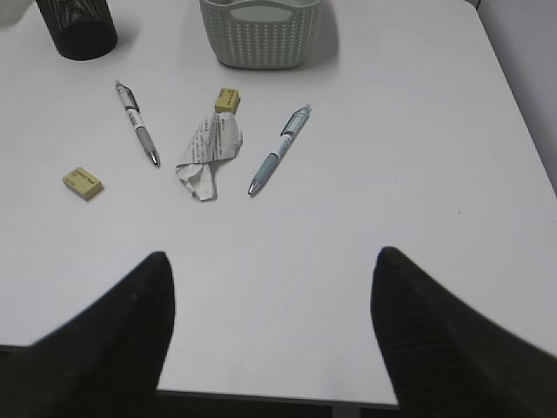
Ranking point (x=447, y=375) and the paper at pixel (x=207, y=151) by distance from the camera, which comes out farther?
The paper at pixel (x=207, y=151)
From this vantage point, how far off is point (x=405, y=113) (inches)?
19.4 in
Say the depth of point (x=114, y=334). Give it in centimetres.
7.9 cm
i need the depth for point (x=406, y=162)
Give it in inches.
17.5 in
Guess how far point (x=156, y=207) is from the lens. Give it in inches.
15.9 in
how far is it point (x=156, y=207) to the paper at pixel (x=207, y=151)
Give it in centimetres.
7.3 cm
